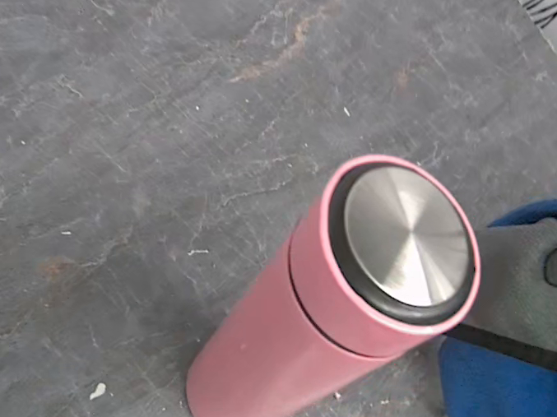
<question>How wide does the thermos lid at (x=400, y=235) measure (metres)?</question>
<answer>~0.06 metres</answer>
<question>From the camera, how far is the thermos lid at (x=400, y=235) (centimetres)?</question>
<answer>~19 centimetres</answer>
